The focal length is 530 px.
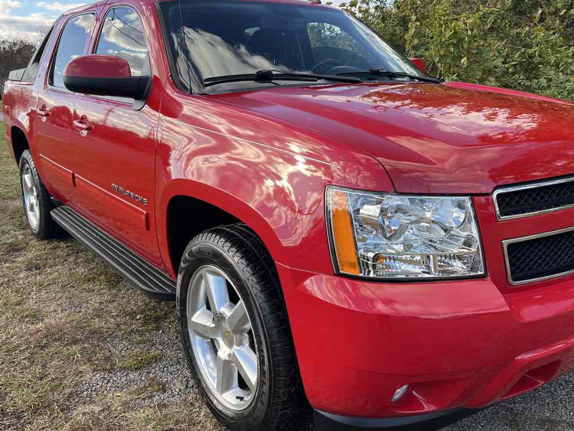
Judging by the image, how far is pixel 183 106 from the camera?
7.48ft

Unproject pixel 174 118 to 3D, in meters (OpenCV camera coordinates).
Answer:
(-0.49, -0.42, 2.30)

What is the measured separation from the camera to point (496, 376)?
1588 mm

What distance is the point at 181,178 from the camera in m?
2.17

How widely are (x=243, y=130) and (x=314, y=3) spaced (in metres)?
1.92

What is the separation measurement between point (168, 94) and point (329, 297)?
1334 mm

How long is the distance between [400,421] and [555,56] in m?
6.40

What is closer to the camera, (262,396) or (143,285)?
(262,396)

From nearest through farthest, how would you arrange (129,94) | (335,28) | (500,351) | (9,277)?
(500,351) → (129,94) → (335,28) → (9,277)

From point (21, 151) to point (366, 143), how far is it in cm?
429

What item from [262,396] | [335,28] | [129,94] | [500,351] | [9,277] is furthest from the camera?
[9,277]

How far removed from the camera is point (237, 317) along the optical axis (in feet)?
6.72

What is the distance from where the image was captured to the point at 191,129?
7.16 feet

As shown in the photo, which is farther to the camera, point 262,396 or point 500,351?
point 262,396

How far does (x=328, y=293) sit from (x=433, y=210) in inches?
15.5

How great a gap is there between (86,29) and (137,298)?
1822 mm

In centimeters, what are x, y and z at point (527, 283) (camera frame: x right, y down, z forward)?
(74, 21, 163)

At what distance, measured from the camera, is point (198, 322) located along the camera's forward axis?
228 centimetres

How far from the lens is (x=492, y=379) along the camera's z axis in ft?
5.21

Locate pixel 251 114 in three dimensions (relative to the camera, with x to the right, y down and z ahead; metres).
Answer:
(-0.13, -0.38, 1.97)

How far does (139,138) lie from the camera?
98.6 inches

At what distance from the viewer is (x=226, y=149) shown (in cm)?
197

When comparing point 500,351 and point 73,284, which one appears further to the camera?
point 73,284
